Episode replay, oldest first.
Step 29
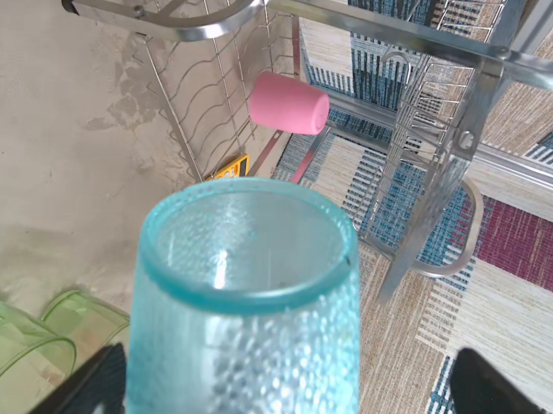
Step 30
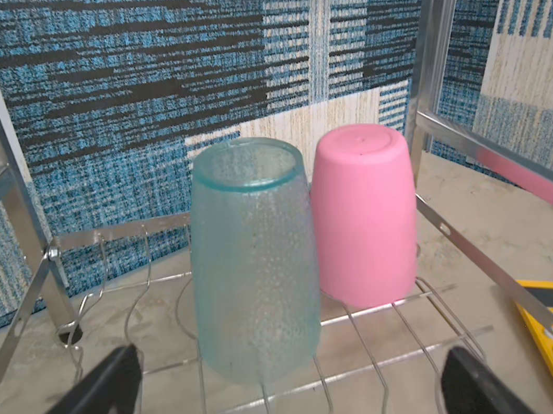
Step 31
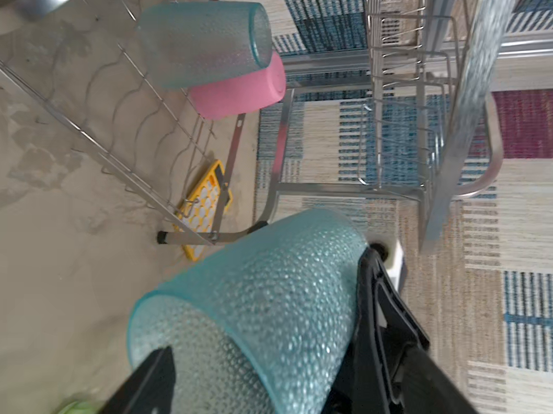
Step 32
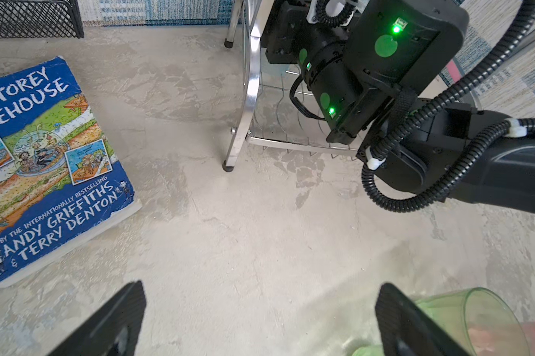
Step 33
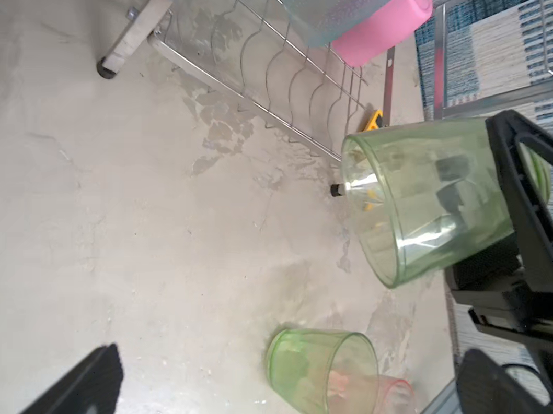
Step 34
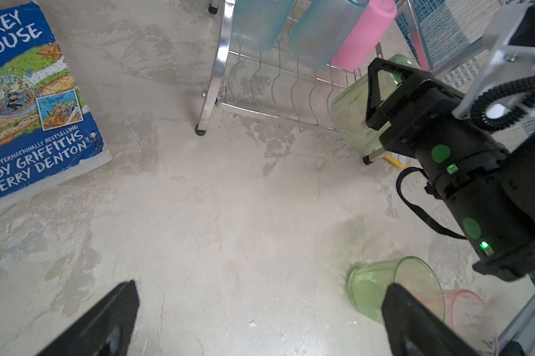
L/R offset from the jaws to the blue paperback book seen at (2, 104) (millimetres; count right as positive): -264
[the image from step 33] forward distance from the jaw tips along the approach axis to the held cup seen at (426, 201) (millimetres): 88
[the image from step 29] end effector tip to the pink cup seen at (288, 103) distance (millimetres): 428
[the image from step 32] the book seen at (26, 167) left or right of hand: left
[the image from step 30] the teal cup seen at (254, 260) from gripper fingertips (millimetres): 84
